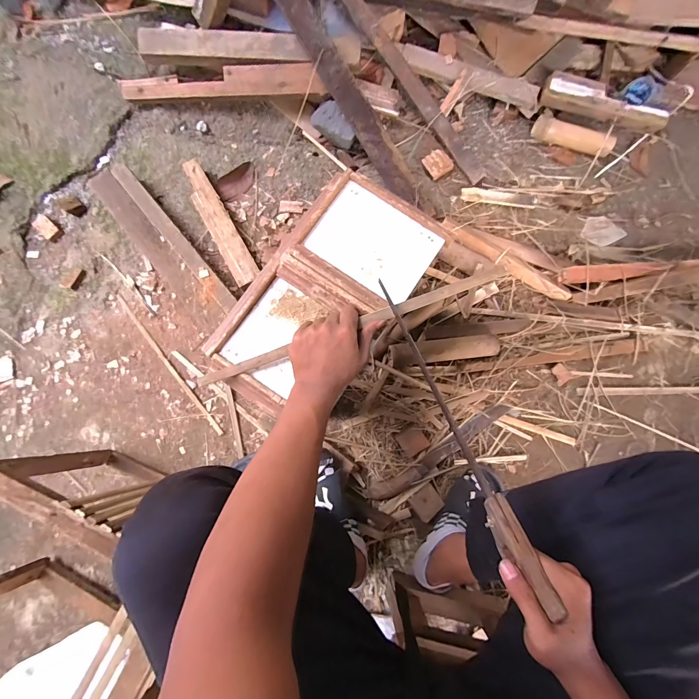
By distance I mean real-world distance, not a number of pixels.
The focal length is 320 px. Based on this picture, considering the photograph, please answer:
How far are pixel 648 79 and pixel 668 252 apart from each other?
1.310 ft

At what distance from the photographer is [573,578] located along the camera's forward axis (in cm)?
31.3

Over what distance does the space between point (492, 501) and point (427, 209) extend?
60.1 cm

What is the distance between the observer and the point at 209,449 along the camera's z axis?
2.374ft

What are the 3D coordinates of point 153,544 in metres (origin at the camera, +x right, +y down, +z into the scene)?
(-0.171, 0.170, 0.282)

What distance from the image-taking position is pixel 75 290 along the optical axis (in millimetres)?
788

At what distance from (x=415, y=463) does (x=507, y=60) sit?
3.236ft

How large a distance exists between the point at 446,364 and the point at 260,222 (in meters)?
0.57

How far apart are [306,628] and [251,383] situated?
0.28 meters

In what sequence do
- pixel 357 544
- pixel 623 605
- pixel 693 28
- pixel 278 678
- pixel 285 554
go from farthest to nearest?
1. pixel 693 28
2. pixel 357 544
3. pixel 623 605
4. pixel 285 554
5. pixel 278 678

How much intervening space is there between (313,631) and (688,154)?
1.22 meters

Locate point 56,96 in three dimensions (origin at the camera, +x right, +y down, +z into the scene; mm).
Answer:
(-805, -694, 888)

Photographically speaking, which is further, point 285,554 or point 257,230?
point 257,230

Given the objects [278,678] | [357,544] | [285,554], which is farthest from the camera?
[357,544]

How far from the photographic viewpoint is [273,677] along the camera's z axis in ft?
0.60

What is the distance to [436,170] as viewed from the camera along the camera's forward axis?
78.6 centimetres

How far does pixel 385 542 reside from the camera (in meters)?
0.70

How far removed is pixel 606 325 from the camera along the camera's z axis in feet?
2.41

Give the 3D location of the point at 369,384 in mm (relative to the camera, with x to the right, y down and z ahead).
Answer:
(44, 78, 733)

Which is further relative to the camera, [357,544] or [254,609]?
[357,544]

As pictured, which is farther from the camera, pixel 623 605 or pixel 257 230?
pixel 257 230

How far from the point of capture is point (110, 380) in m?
0.75

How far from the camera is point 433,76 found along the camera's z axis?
31.73 inches
